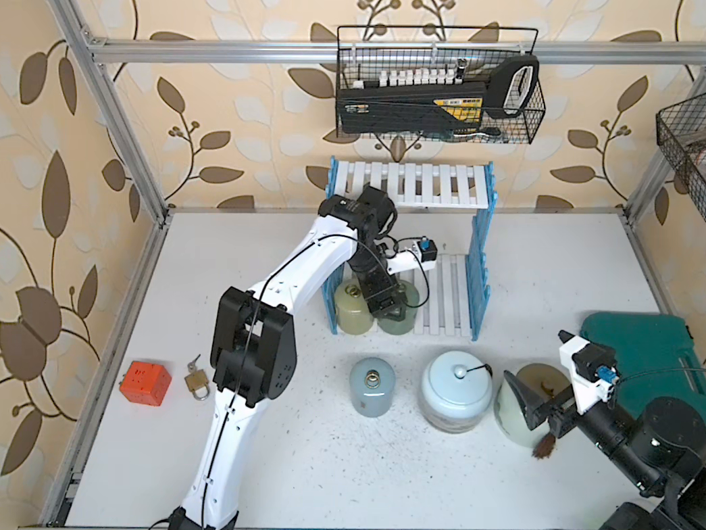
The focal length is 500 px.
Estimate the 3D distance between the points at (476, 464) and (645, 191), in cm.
77.3
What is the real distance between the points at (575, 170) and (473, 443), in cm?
67.6
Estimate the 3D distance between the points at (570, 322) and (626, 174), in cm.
41.1
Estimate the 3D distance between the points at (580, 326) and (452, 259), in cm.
29.5
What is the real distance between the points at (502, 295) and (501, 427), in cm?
30.7
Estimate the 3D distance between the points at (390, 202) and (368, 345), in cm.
31.6
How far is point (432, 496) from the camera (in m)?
0.824
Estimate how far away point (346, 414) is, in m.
0.909
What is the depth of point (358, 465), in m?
0.854
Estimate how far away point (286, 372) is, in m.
0.612
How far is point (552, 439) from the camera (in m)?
0.805
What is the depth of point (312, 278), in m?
0.632
